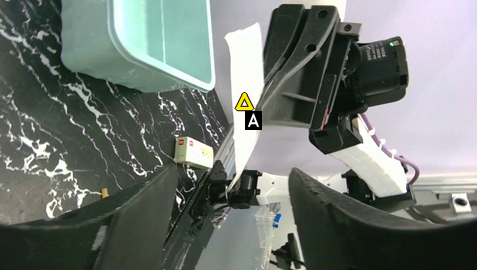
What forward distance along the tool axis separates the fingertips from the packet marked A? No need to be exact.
27mm
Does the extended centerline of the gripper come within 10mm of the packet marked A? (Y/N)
N
